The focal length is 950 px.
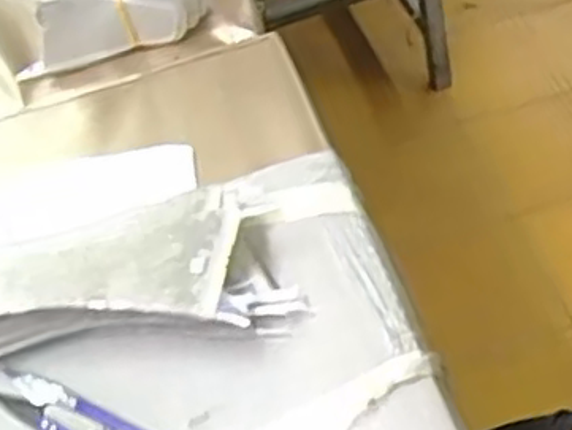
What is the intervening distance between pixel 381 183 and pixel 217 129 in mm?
835

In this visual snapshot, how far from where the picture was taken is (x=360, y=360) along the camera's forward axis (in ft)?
1.437

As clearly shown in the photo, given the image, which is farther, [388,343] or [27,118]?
[27,118]

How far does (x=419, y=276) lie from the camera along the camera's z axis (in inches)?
52.97

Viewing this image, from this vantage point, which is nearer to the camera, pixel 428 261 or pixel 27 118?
pixel 27 118

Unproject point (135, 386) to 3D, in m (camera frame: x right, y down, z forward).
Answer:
(-0.069, 0.079, 0.437)

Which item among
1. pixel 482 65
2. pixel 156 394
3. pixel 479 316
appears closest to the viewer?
pixel 156 394

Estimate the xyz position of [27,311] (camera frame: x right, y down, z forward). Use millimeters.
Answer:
(-117, 44, 428)

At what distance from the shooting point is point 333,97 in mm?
1483

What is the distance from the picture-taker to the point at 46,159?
537 mm

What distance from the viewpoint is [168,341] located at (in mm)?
449

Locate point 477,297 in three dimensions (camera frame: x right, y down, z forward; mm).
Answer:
(271, 117, 1342)

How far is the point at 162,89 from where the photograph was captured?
0.561m

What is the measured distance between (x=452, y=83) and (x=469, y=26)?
0.124m

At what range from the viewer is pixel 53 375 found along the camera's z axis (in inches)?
17.46

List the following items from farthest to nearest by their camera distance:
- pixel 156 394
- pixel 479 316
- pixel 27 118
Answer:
pixel 479 316 → pixel 27 118 → pixel 156 394

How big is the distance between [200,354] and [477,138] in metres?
1.060

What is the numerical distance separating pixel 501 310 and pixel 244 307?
96.0 cm

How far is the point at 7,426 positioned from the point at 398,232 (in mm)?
964

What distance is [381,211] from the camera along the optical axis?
4.485 feet

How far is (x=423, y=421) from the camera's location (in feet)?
1.364

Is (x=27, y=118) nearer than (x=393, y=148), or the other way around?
(x=27, y=118)

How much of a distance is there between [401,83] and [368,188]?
24.8 centimetres
